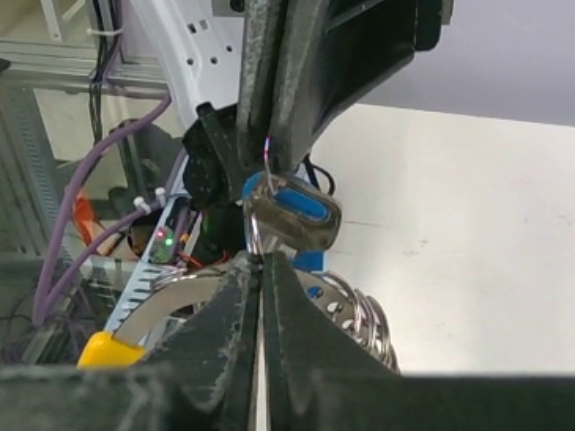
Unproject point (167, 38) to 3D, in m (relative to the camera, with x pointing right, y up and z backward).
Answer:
(-0.092, 0.136, -0.462)

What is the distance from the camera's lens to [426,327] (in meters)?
0.498

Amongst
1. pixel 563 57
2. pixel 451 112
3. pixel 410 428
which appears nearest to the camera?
pixel 410 428

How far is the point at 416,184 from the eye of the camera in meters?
0.627

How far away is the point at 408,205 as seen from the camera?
60.5cm

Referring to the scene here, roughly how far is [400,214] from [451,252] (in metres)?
0.063

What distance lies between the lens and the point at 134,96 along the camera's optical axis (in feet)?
2.572

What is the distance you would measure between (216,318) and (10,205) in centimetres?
88.8

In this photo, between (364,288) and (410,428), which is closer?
(410,428)

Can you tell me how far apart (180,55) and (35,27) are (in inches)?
94.68

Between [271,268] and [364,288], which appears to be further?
[364,288]

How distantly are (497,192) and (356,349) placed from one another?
569 mm

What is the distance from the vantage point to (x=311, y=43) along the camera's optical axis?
135 mm

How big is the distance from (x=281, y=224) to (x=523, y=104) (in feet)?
2.284

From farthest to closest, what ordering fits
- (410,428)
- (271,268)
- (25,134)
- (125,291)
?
(25,134), (125,291), (271,268), (410,428)

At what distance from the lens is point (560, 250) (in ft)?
1.841

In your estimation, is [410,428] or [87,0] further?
[87,0]

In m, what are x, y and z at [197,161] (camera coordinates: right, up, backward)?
(-0.069, 0.042, -0.467)

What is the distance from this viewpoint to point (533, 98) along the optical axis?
2.480 ft

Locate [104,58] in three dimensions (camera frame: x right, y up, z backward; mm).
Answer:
(-239, 205, -787)

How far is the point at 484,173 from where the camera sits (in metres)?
0.641

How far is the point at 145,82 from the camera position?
0.771 m

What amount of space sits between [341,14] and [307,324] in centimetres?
8.9
